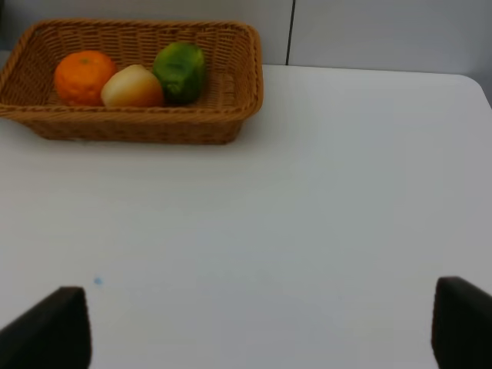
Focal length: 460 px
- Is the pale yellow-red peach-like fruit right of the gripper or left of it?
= left
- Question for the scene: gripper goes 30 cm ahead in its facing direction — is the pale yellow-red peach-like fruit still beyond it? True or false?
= True
